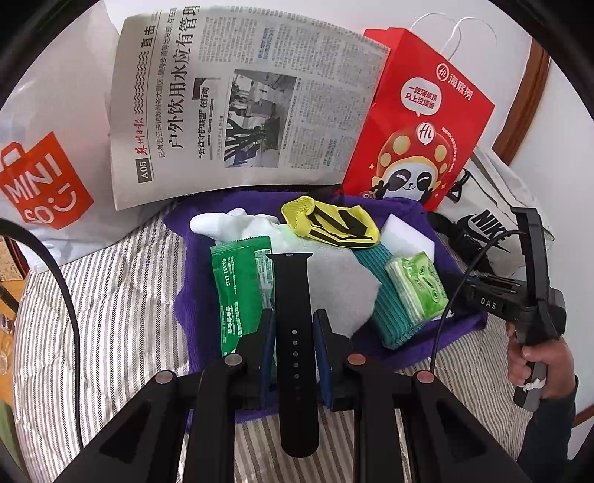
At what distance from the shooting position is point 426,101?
20.3cm

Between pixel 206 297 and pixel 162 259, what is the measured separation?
0.08 metres

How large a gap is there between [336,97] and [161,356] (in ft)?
0.97

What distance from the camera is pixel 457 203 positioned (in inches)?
13.14

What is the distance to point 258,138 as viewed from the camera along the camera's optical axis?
0.678 ft

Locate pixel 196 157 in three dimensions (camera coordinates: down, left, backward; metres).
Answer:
(-0.093, 0.090, -0.183)

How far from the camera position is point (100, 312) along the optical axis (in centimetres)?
15.3

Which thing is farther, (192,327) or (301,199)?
(301,199)

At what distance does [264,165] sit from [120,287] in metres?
0.20

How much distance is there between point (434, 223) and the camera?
1.212ft

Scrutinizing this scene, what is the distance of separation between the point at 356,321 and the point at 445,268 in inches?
8.41

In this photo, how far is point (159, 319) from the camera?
170 mm

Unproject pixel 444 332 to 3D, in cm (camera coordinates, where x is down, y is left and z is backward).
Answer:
(7.8, -15.8, -19.2)

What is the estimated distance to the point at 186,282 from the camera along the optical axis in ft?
0.53

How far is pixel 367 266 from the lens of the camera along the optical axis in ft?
0.76

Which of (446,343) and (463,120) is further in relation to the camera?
(463,120)

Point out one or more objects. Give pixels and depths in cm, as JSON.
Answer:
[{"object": "black watch strap", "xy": [295, 327], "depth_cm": 11.1}, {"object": "purple towel", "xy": [186, 294], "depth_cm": 15.6}]

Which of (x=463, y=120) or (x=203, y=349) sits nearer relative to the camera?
(x=203, y=349)
